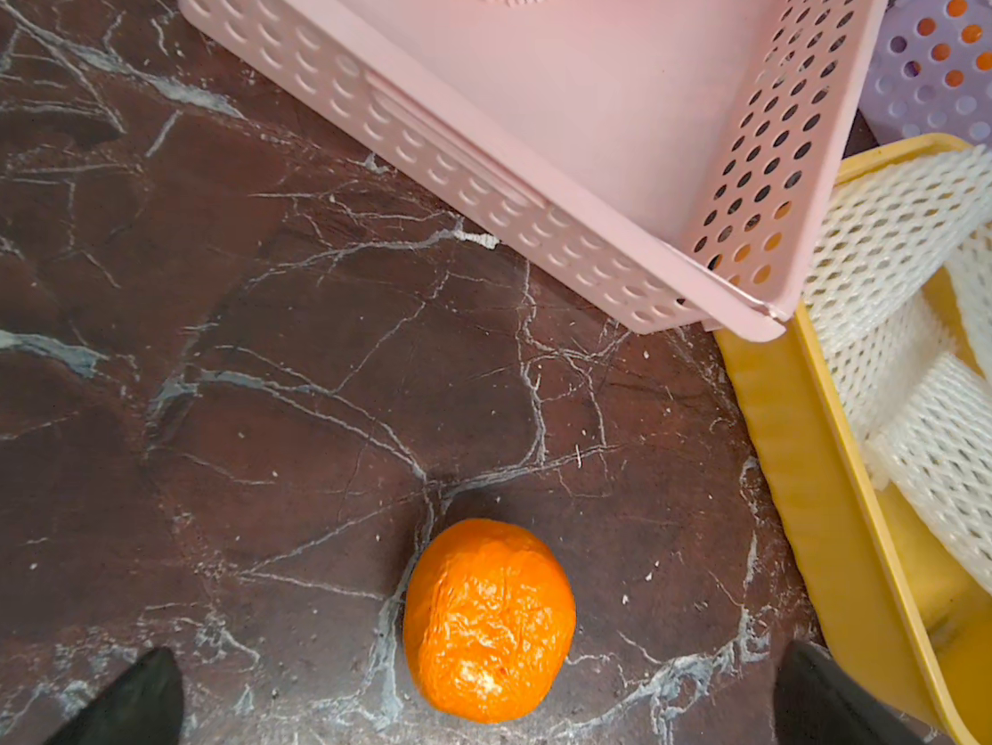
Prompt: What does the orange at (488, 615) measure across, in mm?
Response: About 59 millimetres.

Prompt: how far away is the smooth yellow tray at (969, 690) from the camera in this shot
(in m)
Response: About 0.279 metres.

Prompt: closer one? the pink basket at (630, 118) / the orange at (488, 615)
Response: The orange.

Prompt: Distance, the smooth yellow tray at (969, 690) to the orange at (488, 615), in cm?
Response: About 24.9 centimetres.

